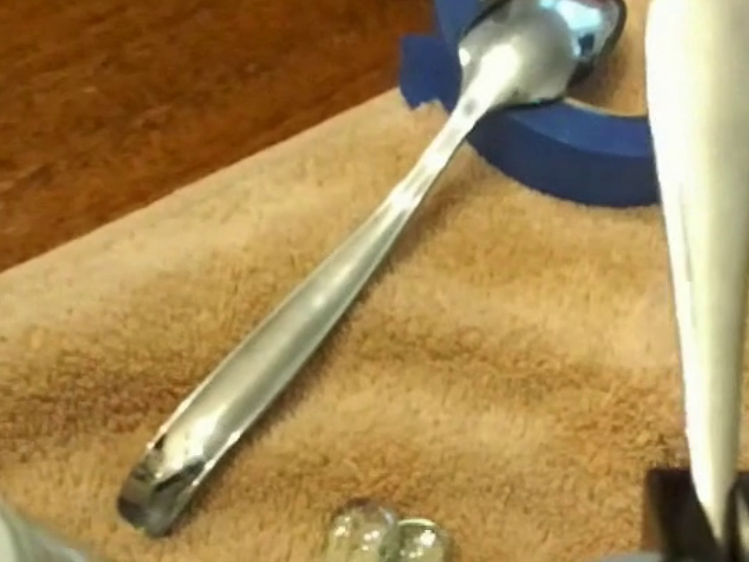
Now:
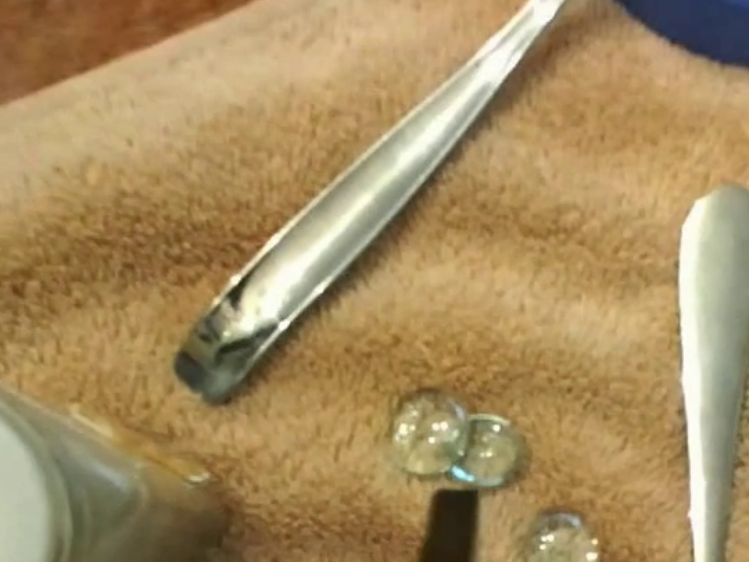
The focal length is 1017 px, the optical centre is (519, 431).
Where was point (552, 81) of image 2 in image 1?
[443, 232]
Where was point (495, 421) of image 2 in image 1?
[423, 524]
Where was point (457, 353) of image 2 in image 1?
[381, 465]
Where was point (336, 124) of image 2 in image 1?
[255, 279]
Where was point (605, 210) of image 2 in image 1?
[501, 328]
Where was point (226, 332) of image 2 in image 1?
[159, 472]
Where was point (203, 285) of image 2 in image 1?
[141, 430]
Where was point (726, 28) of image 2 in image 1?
[584, 173]
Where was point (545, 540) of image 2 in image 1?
out of view
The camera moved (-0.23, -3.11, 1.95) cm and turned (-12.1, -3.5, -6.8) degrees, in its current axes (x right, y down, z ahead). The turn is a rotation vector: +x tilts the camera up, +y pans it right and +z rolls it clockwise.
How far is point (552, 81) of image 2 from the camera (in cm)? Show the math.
Same point in image 1: (443, 232)
Lens distortion: small
Corrected for the turn = (443, 232) rotated by (12.1, 3.5, 6.8) degrees = (541, -8)
Disparity in y = -8 - 81 = -89 px
Pixels from centre = -8 - 431 = -439 px
Depth = (focal length * move down - pixels from centre * move ahead) / disparity = (1017 * (-3.11) - (-439) * 1.95) / (-89) = (-3162.87 - (-856.05)) / (-89) = -2306.82 / (-89) = 25.9 cm
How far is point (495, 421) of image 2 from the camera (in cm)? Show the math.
Same point in image 1: (423, 524)
Lens distortion: small
Corrected for the turn = (423, 524) rotated by (12.1, 3.5, 6.8) degrees = (488, 301)
Disparity in y = 301 - 421 = -120 px
Pixels from centre = 301 - 431 = -130 px
Depth = (focal length * move down - pixels from centre * move ahead) / disparity = (1017 * (-3.11) - (-130) * 1.95) / (-120) = (-3162.87 - (-253.5)) / (-120) = -2909.37 / (-120) = 24.2 cm
